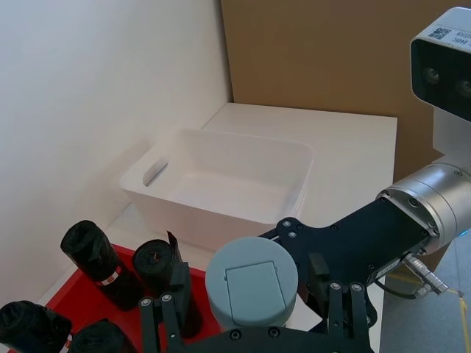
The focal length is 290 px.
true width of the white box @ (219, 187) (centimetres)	22.2
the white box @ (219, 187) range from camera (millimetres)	620
